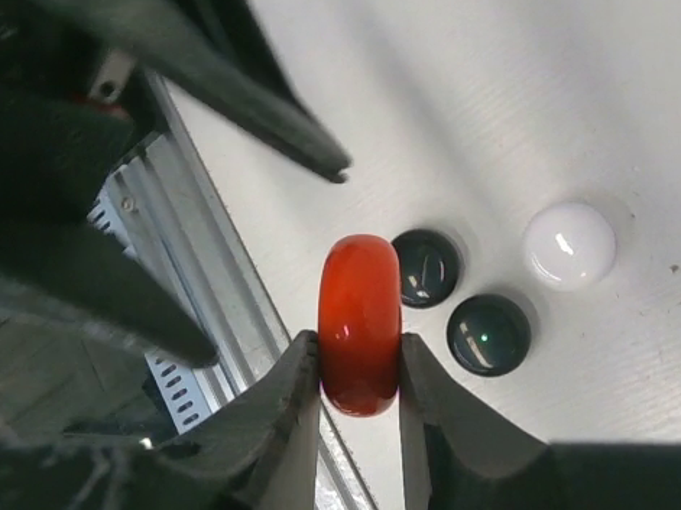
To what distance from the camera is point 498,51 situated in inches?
13.16

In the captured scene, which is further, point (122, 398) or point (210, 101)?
point (122, 398)

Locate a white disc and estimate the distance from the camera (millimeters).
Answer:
[570,244], 302 millimeters

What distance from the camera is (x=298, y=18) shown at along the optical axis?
0.39m

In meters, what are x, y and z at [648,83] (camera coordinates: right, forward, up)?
(0.167, 0.299, 0.094)

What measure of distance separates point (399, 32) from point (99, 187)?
0.23m

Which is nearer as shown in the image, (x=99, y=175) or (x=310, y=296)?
(x=99, y=175)

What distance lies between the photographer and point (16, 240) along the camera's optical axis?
16.5 centimetres

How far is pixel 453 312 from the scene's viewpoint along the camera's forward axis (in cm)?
33.1

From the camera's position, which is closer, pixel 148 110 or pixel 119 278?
pixel 119 278

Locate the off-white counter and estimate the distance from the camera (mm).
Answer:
(596,54), 310 mm

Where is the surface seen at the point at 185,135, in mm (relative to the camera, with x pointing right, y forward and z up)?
(-118, 439, 91)

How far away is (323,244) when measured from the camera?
1.265 ft

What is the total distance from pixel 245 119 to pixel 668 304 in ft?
0.86

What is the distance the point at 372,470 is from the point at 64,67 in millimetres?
299

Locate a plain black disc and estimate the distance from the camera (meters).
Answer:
(425, 268), 0.334 meters

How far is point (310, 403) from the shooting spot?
0.11m

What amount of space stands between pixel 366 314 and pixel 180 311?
77mm

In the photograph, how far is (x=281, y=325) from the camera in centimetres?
40.4

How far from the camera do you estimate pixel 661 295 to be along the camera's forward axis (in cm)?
29.7

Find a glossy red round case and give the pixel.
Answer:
(360, 324)
